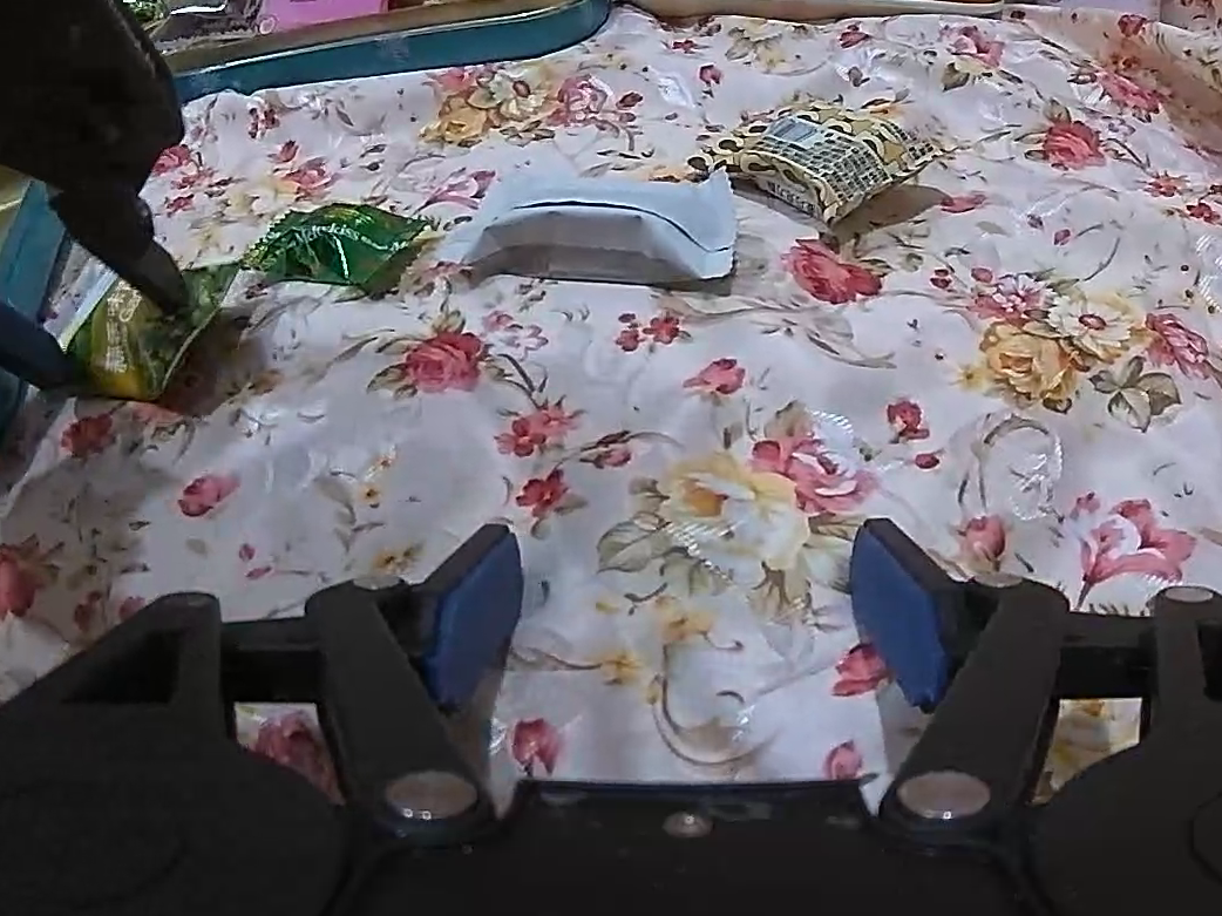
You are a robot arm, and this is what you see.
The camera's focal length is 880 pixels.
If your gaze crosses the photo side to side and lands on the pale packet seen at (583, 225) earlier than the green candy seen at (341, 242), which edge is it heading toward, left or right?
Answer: left
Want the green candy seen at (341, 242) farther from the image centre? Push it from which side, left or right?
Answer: right
